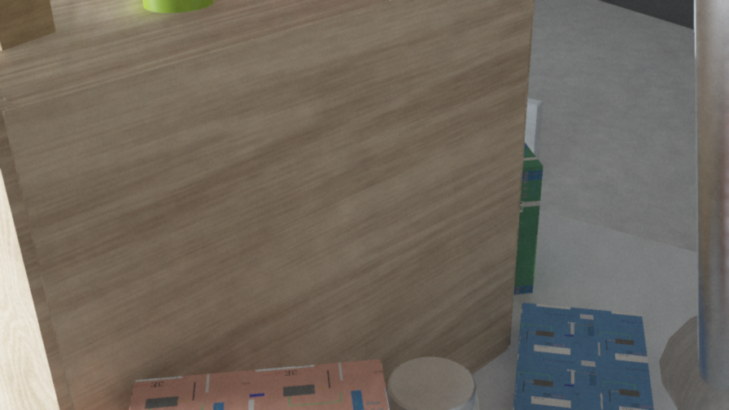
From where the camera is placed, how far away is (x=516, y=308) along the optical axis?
100.1 cm

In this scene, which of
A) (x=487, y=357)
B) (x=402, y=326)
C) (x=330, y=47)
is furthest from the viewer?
(x=487, y=357)

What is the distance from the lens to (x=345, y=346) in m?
0.734

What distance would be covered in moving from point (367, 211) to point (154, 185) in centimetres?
20.3

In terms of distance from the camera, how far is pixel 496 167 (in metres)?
0.803

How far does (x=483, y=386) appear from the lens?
34.77 inches

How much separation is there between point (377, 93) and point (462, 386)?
245 millimetres

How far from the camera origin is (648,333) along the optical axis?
0.954 m

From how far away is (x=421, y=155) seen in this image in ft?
2.361

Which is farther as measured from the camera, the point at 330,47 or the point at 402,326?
the point at 402,326

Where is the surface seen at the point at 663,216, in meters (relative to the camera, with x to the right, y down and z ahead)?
(0.883, 0.035, 2.560)

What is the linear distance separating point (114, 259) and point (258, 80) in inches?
5.82

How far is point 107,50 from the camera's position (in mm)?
550

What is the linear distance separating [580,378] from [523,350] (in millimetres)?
66

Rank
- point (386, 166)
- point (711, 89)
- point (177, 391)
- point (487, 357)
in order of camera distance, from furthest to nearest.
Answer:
point (487, 357), point (386, 166), point (177, 391), point (711, 89)

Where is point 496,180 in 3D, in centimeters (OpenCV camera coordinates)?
(12.4, -2.3, 81.0)

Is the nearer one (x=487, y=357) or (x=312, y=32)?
(x=312, y=32)

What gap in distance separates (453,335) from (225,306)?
0.982ft

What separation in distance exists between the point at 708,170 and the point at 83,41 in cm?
40.7

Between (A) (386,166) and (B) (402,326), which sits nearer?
(A) (386,166)

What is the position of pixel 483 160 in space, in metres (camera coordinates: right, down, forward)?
(0.108, -0.040, 0.785)

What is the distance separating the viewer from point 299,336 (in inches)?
27.11

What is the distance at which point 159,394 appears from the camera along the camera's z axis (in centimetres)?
56.9
